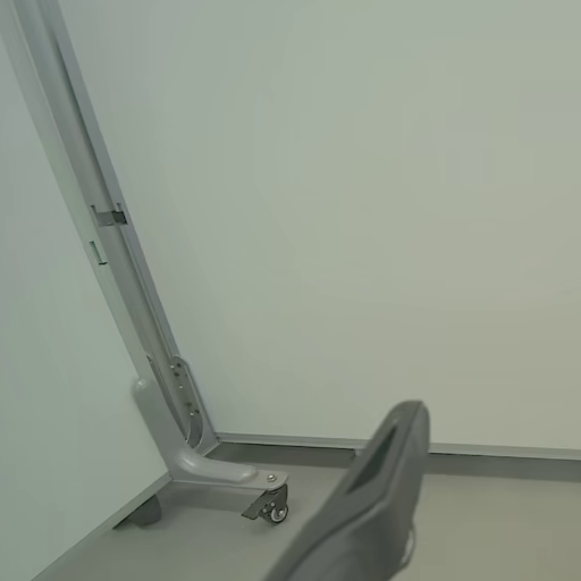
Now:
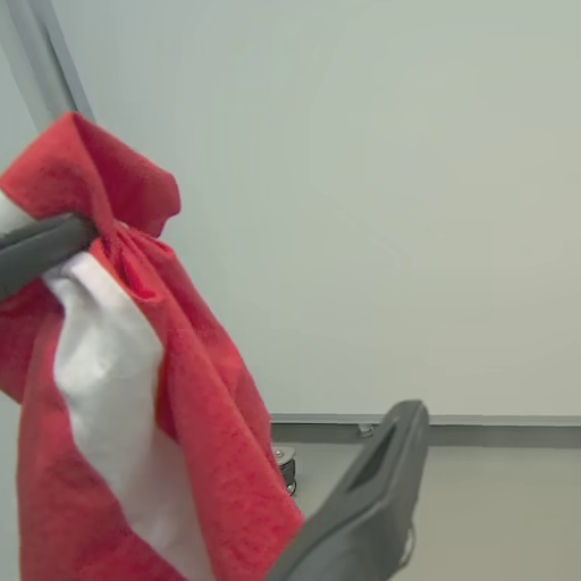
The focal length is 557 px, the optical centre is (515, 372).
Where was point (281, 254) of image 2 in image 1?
[283, 276]
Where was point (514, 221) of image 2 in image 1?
[518, 251]
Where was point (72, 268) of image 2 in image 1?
moved
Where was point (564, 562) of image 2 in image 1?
out of view
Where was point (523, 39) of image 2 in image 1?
[533, 70]
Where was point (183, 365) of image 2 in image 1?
moved
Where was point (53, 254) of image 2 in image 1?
moved
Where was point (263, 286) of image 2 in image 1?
[263, 307]
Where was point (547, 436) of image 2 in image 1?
[546, 468]
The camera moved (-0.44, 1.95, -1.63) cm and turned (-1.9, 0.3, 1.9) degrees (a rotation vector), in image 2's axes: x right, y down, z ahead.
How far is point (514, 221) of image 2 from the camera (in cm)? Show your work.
Same point in image 1: (518, 251)
Lens distortion: small
With the camera's turn undone = (518, 251) rotated by (1.9, -0.3, -1.9) degrees = (511, 232)
Parallax in y = 232 - 221 = 11 px
Pixels from centre = 232 - 372 = -140 px
Depth = (focal length * move down - pixels from centre * move ahead) / parallax = (557 * 1.95 - (-140) * (-1.63)) / 11 = (1086.15 - 228.2) / 11 = 857.95 / 11 = 78.0 cm
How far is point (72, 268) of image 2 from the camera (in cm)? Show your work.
Same point in image 1: it moved, so can't triangulate
Depth ~ 16.3 cm
